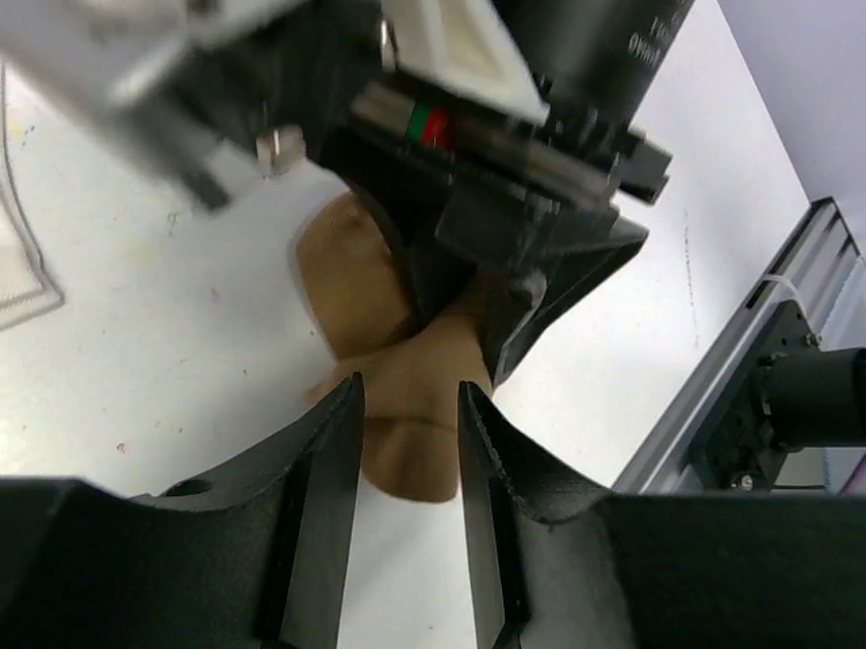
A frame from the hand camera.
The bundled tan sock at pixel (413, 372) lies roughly 3 cm from the fingertips.
